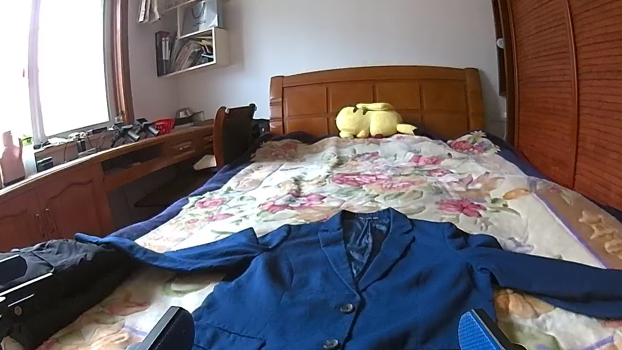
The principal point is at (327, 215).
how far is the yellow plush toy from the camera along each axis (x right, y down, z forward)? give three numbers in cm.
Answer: (19.5, -57.0, 176.8)
